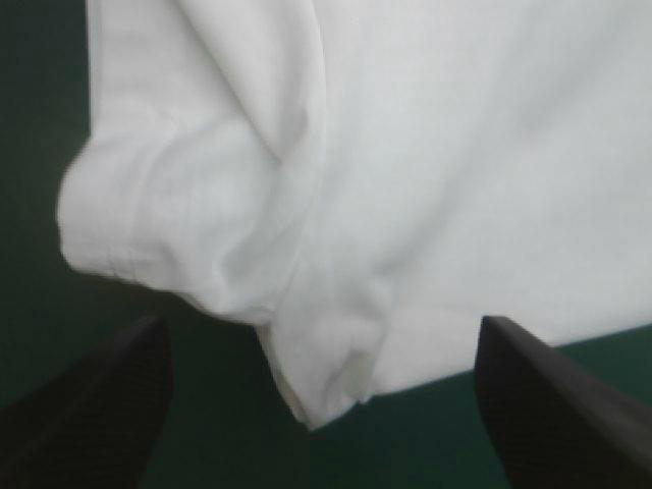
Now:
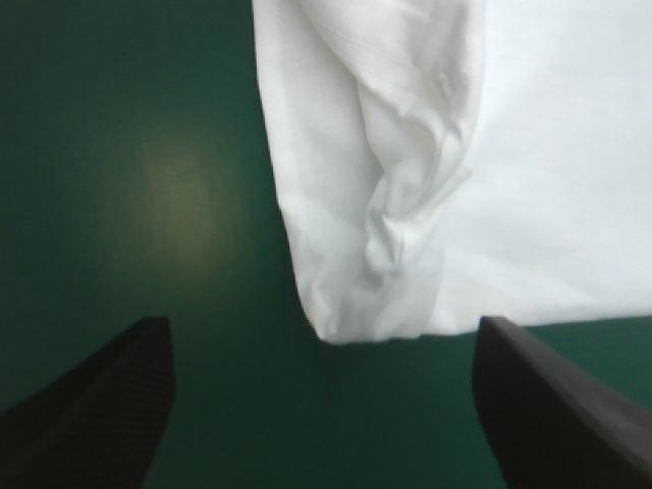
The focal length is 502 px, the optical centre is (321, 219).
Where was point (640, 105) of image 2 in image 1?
[519, 131]
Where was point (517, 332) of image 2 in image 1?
on the gripper
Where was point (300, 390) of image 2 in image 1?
[222, 455]
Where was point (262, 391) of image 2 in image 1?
[183, 462]
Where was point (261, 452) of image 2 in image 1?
out of view
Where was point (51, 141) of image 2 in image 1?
out of view
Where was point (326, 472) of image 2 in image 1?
out of view
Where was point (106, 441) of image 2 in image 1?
on the gripper
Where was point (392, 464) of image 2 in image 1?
out of view
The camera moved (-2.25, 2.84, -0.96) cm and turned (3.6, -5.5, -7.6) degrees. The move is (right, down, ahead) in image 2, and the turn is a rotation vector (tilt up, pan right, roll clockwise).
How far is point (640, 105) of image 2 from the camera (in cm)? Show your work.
In image 1: (519, 131)
Lens distortion: small
Without the rotation = (519, 131) rotated by (-3.6, 5.5, 7.6) degrees = (584, 191)
Shift in y = 191 - 105 = 86 px
Pixels from centre = 191 - 219 = -28 px
Depth = (focal length · move down - pixels from centre · move ahead) / shift = (502 · 2.84 - (-28) · (-0.96)) / 86 = (1425.68 - 26.88) / 86 = 1398.8 / 86 = 16.3 cm
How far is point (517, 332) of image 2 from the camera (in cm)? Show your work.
In image 1: it moves with the camera, so can't triangulate
Depth ≈ 10.6 cm
